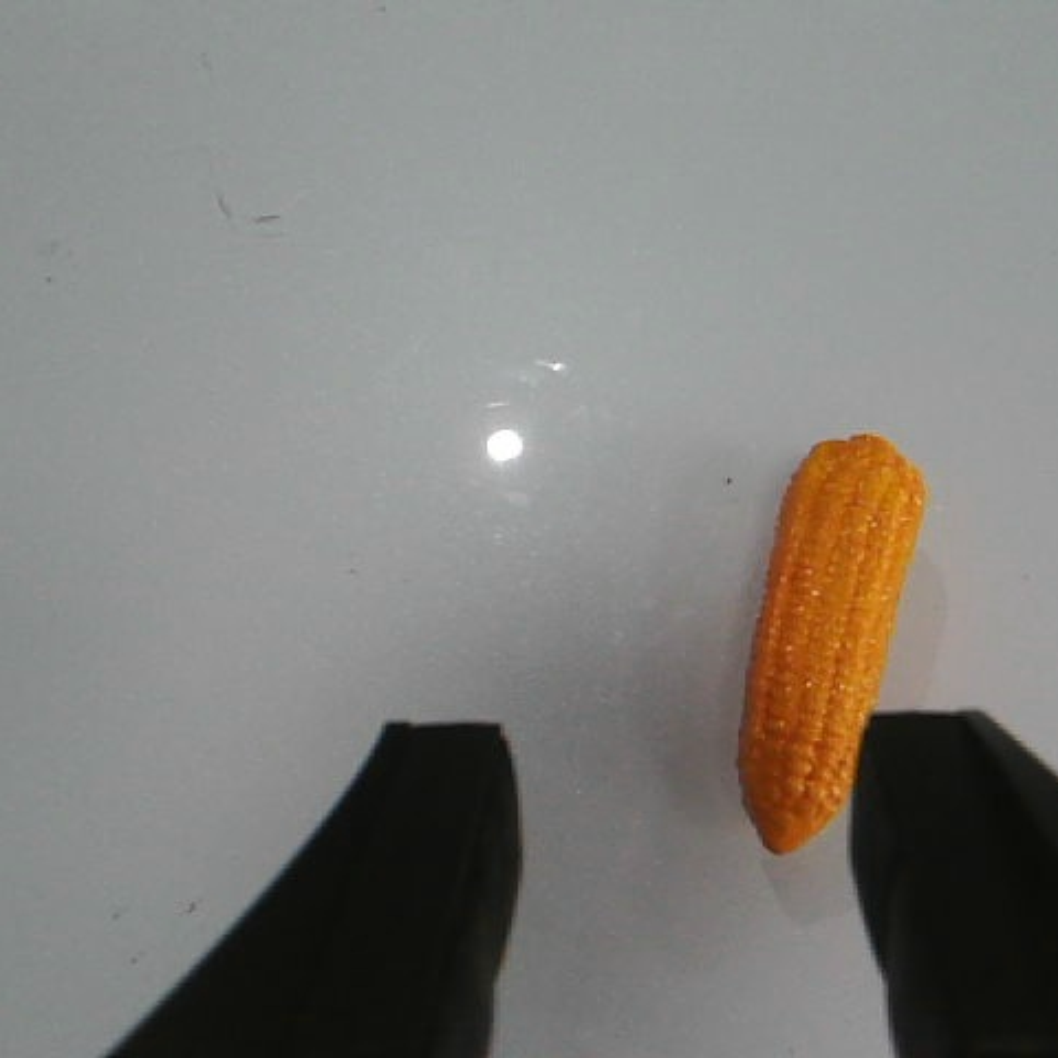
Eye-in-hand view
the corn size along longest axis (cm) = 14
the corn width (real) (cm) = 4
